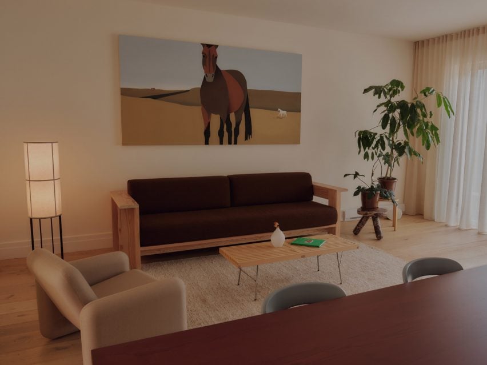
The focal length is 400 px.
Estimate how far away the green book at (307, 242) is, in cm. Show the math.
Opposite edges: (292, 240), (323, 243)
Actual size ≈ 26.9 cm
Apparent size = √((323 − 292)² + (243 − 240)²) = 31 px
Distance = focal length × actual size / apparent size = 400 × 26.9 / 31 = 347.1 cm
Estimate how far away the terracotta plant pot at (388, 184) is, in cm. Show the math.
Opposite edges: (377, 180), (397, 180)
Actual size ≈ 25.4 cm
Apparent size = 397 − 377 = 20 px
Distance = focal length × actual size / apparent size = 400 × 25.4 / 20 = 508.0 cm
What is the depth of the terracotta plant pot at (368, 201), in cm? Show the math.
Opposite edges: (361, 200), (379, 200)
Actual size ≈ 22.8 cm
Apparent size = 379 − 361 = 18 px
Distance = focal length × actual size / apparent size = 400 × 22.8 / 18 = 506.7 cm
